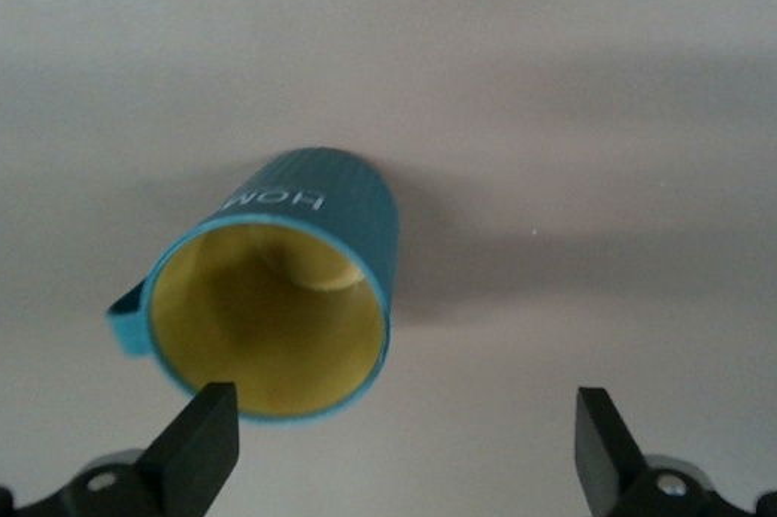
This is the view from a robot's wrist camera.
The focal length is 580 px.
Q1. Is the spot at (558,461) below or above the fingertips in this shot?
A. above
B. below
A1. B.

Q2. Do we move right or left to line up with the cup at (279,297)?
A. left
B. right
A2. A.

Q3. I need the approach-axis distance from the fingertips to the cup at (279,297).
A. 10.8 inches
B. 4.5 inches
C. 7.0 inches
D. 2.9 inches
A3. B.

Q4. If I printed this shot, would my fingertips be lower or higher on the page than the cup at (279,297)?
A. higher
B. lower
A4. B.

